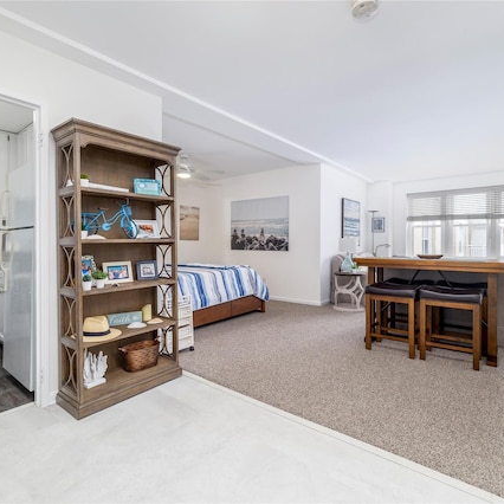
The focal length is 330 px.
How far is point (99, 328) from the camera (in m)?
2.31
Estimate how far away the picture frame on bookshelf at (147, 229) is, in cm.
271.1
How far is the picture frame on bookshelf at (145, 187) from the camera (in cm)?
256.8
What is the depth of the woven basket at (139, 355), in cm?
259.6
